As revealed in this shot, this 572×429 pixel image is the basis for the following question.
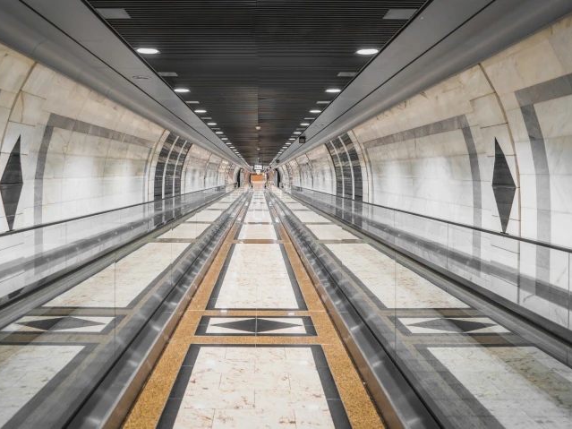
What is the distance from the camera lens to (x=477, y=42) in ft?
18.5

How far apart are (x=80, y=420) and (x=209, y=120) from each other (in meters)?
11.3

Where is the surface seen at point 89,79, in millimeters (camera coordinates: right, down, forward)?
(-3408, -2349, 7175)

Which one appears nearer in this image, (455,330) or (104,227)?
(455,330)

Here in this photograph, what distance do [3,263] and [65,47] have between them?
298 cm

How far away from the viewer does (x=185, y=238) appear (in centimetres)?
891

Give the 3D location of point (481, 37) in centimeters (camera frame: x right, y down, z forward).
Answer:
(241, -220, 546)

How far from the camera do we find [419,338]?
3.68 m

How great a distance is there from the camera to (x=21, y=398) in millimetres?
2538

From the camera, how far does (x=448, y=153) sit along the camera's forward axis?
34.2 feet

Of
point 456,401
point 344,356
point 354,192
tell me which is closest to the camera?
point 456,401

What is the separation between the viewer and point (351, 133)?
1606cm

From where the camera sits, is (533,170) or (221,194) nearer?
(533,170)

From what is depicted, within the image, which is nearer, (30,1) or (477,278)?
(30,1)

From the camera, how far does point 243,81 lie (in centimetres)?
801

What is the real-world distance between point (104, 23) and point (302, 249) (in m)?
6.91

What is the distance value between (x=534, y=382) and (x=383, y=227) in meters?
8.15

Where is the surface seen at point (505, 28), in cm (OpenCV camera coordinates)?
(250, -213, 507)

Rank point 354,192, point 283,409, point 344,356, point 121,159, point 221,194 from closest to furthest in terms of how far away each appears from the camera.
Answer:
1. point 283,409
2. point 344,356
3. point 121,159
4. point 354,192
5. point 221,194

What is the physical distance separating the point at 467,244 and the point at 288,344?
3.28 meters

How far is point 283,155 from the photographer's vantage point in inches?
1210

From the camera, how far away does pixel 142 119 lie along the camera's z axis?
12810 mm

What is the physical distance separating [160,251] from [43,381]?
433cm
